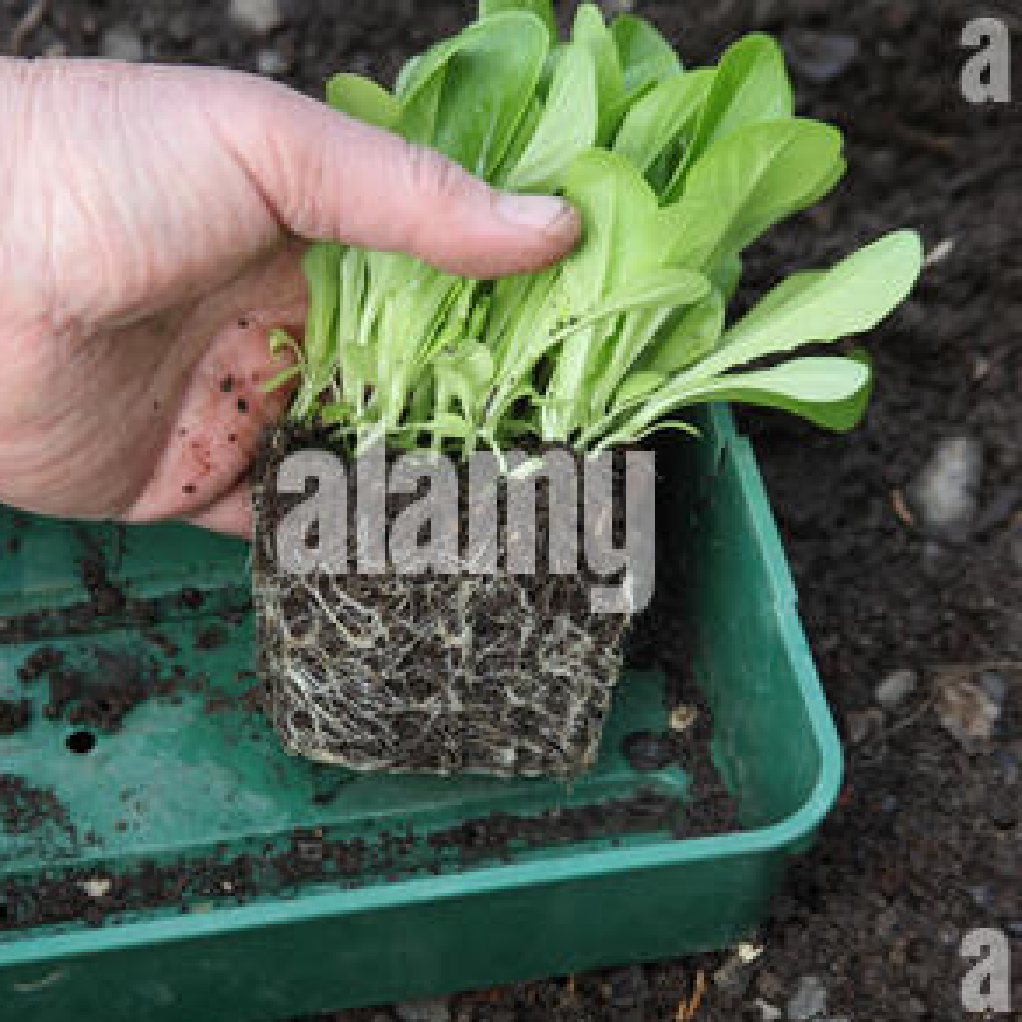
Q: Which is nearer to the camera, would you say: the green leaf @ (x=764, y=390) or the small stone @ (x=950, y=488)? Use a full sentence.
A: Of the two, the green leaf @ (x=764, y=390) and the small stone @ (x=950, y=488), the one nearest the camera is the green leaf.
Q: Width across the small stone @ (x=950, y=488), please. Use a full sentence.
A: For the small stone @ (x=950, y=488), the width is 13 mm.
